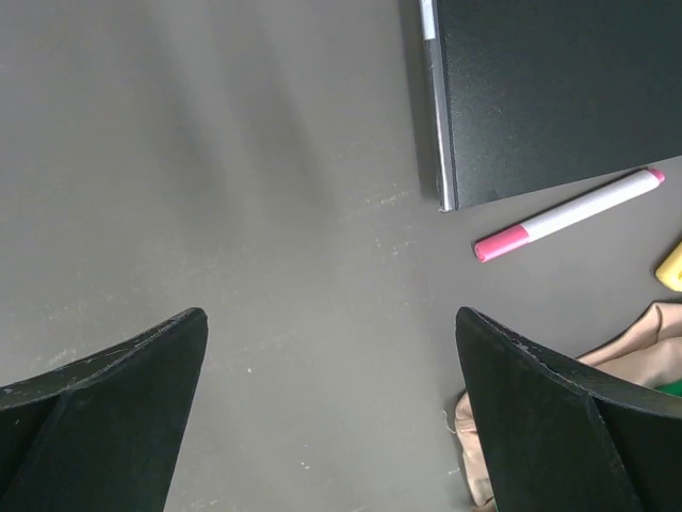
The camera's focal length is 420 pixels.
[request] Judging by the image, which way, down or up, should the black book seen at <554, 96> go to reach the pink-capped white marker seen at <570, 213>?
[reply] Down
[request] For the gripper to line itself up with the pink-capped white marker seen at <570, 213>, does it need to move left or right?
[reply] Right
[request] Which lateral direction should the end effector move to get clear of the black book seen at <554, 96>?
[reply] Left
